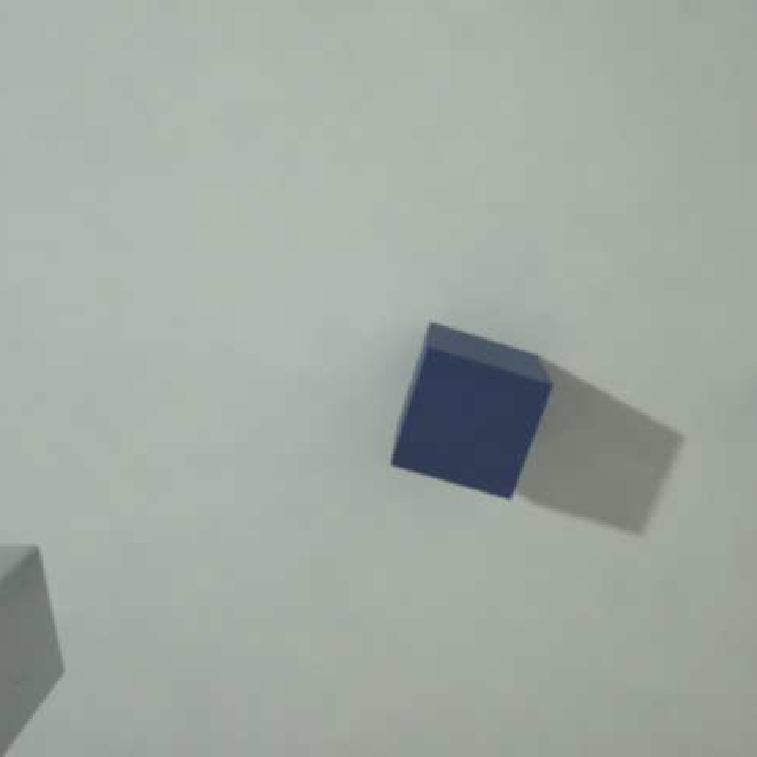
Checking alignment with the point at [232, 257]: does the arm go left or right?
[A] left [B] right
[A]

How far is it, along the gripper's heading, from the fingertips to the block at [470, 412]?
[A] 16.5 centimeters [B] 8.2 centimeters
[B]

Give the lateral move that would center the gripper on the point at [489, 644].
Right by 1.5 centimeters.

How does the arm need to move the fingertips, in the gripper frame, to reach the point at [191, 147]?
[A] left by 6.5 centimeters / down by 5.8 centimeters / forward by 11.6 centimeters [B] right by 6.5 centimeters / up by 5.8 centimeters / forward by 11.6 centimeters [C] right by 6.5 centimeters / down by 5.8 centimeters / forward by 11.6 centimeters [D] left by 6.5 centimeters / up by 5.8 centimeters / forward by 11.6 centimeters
[D]

